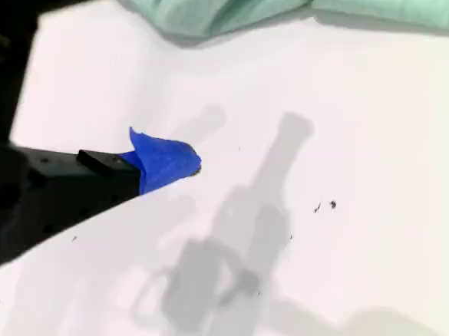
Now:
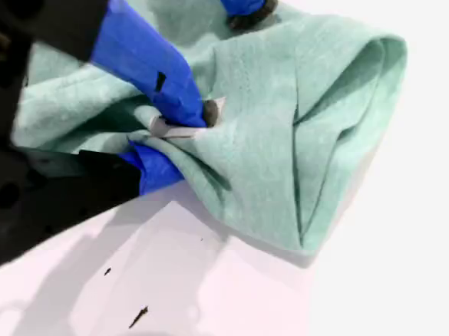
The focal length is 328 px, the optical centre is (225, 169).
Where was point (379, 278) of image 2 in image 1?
out of view
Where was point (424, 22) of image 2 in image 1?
out of view
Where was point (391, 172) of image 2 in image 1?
out of view
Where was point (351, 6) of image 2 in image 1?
out of view
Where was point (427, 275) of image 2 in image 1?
out of view
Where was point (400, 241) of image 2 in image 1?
out of view
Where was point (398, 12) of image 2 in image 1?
out of view
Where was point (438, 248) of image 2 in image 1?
out of view
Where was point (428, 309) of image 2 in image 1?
out of view
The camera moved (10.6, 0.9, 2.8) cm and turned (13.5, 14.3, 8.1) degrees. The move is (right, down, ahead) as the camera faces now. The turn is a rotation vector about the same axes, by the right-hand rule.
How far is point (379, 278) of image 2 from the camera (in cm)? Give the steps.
Same point in image 1: out of view, so can't triangulate
Estimated depth ≈ 11.9 cm
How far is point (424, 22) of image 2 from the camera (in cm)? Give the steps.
Same point in image 1: out of view, so can't triangulate
Estimated depth ≈ 14.5 cm
